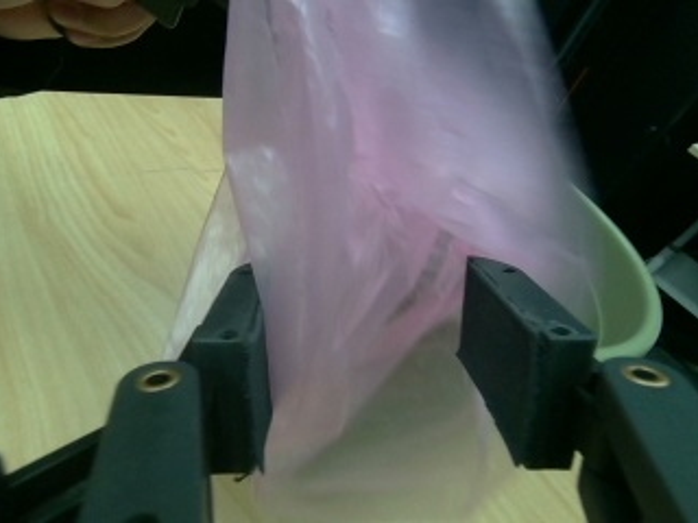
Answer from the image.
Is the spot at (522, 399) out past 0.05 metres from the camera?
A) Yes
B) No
A
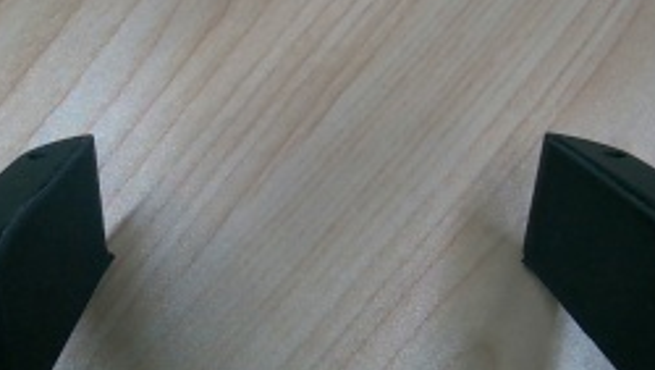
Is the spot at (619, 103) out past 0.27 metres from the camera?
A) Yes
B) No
B
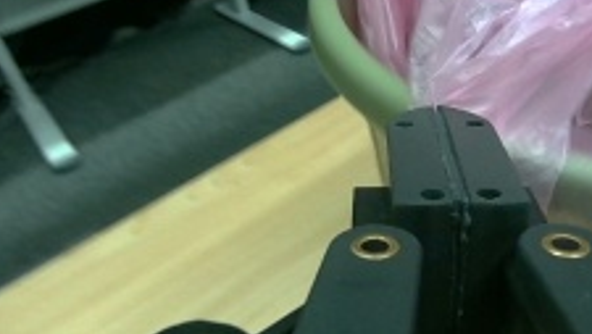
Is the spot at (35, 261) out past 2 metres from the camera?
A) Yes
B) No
B
